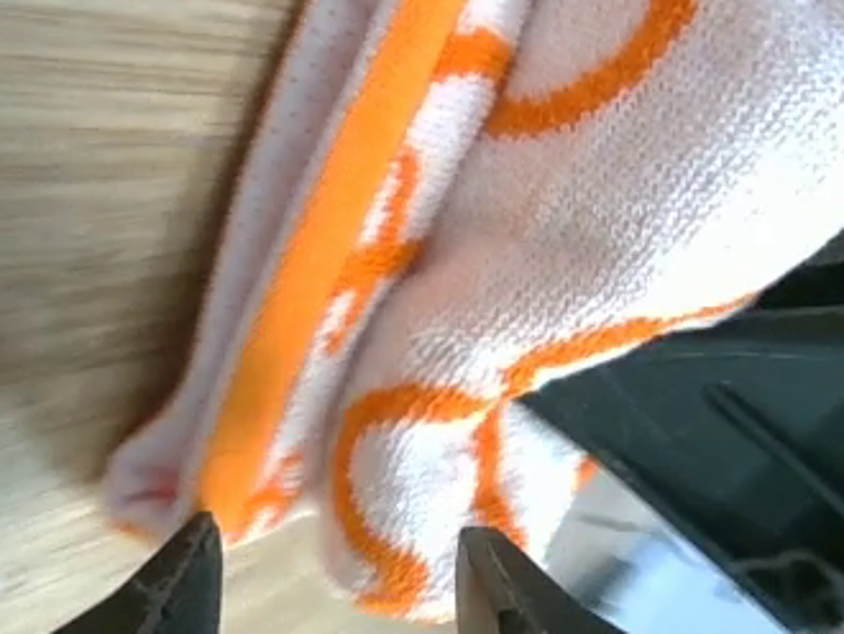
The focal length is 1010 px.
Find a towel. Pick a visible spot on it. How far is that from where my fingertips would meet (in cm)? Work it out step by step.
Where the fingertips would meet: at (345, 538), depth: about 14.9 cm
Towel: at (727, 24), depth: about 13.4 cm
Ahead = object depth - fingertip depth = 13.4 - 14.9 = -1.5 cm
Right of the fingertips: about 5.2 cm
Down from the fingertips: about -7.1 cm
Distance = sqrt(ahead^2 + right^2 + down^2) = sqrt((-1.5)^2 + 5.2^2 + (-7.1)^2) = 8.9 cm
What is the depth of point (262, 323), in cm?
15.0
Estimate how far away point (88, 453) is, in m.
0.152
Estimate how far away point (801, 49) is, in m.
0.131
